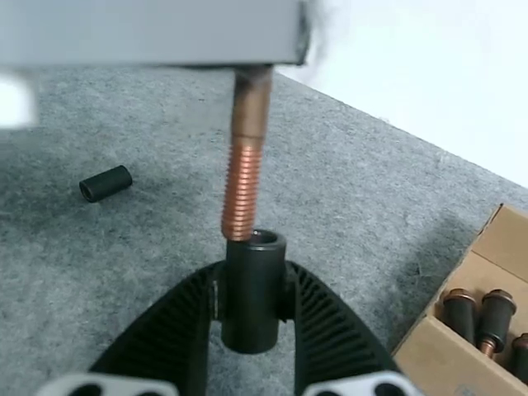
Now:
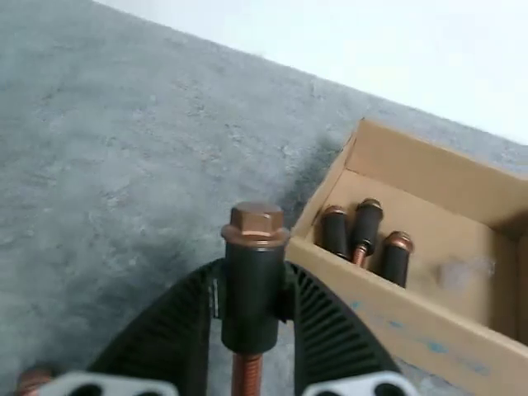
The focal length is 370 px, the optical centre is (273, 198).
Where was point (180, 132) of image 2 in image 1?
[305, 183]
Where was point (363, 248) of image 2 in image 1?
[491, 343]
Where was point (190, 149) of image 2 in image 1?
[314, 201]
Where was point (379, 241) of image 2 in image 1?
[509, 339]
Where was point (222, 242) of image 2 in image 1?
hidden
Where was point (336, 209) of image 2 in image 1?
[463, 293]
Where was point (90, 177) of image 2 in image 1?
hidden
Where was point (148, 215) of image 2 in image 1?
hidden
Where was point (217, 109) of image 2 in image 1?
[341, 166]
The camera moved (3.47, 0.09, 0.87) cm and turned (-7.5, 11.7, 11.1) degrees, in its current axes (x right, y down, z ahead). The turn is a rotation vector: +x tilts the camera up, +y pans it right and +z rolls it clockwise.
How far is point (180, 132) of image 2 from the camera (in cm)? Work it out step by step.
In image 1: (305, 183)
Lens distortion: small
With the camera's turn undone = (305, 183) rotated by (7.5, -11.7, -11.1) degrees = (221, 135)
Parallax in x = 221 - 180 = 41 px
Pixels from centre = 221 - 273 = -52 px
Depth = (focal length * move right - pixels from centre * move ahead) / parallax = (370 * 3.47 - (-52) * 0.87) / 41 = (1283.9 - (-45.24)) / 41 = 1329.14 / 41 = 32.4 cm
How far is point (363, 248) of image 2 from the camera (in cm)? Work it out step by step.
In image 1: (491, 343)
Lens distortion: small
With the camera's turn undone = (491, 343) rotated by (7.5, -11.7, -11.1) degrees = (410, 247)
Parallax in x = 410 - 363 = 47 px
Pixels from centre = 410 - 273 = 137 px
Depth = (focal length * move right - pixels from centre * move ahead) / parallax = (370 * 3.47 - 137 * 0.87) / 47 = (1283.9 - 119.19) / 47 = 1164.71 / 47 = 24.8 cm
